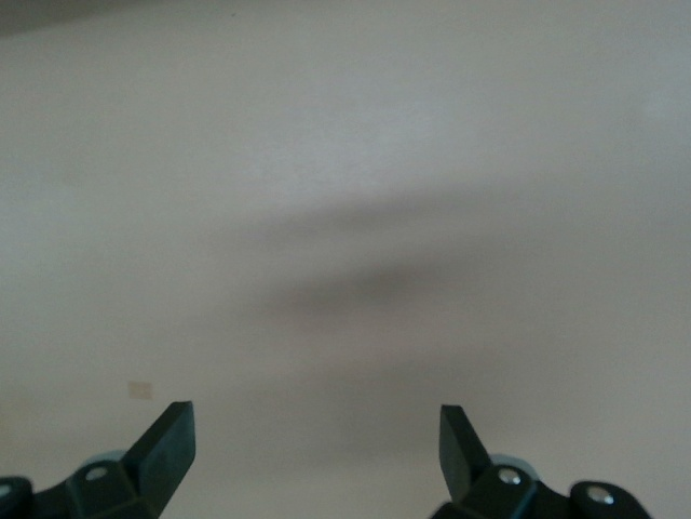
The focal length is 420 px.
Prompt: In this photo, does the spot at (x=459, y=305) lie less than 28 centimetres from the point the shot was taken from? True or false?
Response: false

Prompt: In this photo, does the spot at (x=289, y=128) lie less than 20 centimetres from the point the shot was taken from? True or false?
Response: false

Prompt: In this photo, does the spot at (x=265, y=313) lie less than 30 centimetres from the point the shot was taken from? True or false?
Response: false

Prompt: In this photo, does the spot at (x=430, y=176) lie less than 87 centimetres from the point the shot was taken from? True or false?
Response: true

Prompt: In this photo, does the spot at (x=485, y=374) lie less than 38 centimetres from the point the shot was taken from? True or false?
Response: false

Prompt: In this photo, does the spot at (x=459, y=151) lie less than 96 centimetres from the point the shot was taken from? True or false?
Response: true

